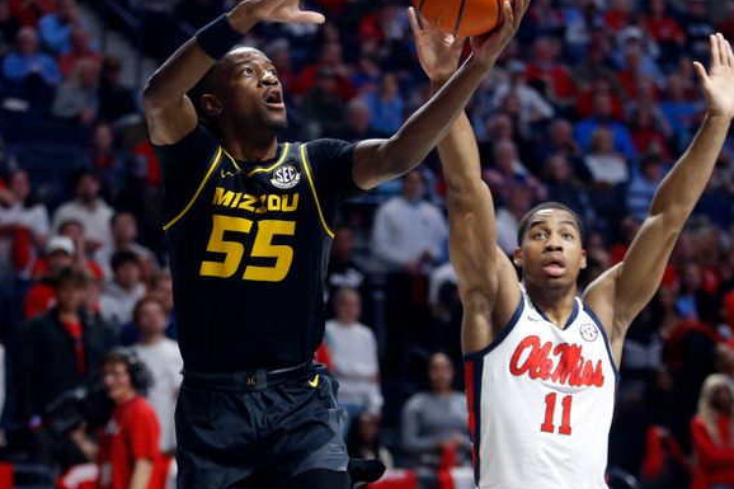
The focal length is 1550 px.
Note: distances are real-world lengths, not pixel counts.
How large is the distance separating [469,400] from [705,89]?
5.40 ft

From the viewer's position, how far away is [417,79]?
17.4 metres

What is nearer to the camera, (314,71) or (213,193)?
(213,193)

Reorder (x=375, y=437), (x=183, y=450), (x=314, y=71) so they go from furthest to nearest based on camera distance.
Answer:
(x=314, y=71)
(x=375, y=437)
(x=183, y=450)

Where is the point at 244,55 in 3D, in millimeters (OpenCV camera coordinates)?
(-455, -703, 5784)

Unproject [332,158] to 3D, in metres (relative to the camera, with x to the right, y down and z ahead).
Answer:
(-0.13, -0.32, 5.77)

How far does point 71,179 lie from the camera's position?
13122 mm

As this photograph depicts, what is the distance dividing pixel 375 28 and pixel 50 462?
866 centimetres

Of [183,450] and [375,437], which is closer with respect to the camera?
[183,450]

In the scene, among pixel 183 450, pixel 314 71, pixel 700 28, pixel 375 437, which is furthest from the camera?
pixel 700 28

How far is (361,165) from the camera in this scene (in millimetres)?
5668

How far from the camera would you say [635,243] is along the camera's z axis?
6.42 m

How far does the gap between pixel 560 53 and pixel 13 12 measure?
22.3 feet

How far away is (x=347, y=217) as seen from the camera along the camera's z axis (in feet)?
49.2

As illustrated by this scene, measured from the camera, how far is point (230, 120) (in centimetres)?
581

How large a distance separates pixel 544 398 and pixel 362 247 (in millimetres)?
8811

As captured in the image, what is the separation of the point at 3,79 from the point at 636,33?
8328mm

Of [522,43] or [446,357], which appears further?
[522,43]

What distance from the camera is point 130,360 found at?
1011 cm

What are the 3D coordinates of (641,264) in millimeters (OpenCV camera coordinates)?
(1140, 84, 6405)

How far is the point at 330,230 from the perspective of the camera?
5748mm

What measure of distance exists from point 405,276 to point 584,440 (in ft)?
24.1

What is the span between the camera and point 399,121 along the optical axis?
16.0 m
